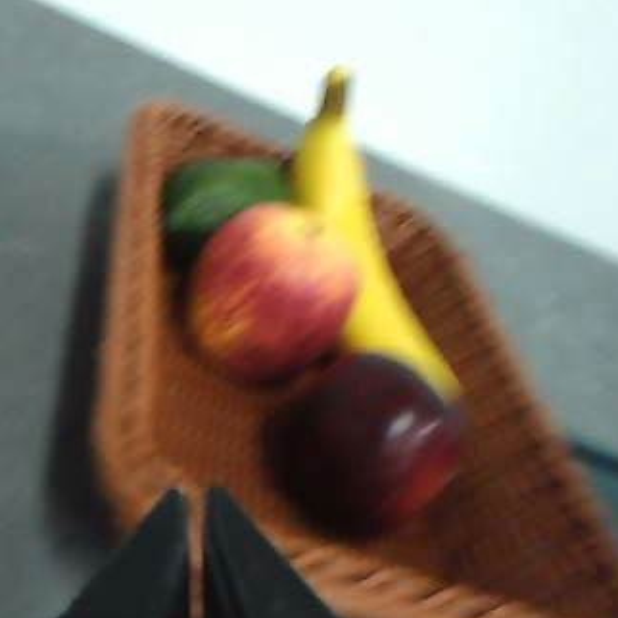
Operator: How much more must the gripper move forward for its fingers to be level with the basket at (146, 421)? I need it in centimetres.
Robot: About 10.9 cm.
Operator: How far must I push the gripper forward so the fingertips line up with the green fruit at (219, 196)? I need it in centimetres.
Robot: About 28.7 cm.
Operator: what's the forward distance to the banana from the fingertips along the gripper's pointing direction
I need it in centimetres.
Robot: 30.5 cm or so.
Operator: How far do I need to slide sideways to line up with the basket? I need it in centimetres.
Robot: 1.5 cm to the left to line up with the basket.
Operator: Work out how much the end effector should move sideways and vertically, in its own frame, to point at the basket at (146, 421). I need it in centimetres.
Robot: To center the basket at (146, 421) on the tool axis, the gripper moves 1.5 cm to the left and 4.3 cm down.
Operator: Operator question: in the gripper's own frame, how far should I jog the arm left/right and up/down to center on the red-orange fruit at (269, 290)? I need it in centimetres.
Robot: Aligning the claw with the red-orange fruit at (269, 290) in the gripper frame takes 2.7 cm to the right and 4.3 cm down.
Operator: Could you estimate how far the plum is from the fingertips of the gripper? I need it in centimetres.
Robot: Approximately 18.6 cm.
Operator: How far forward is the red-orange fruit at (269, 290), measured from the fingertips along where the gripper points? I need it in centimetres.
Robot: 21.6 cm or so.
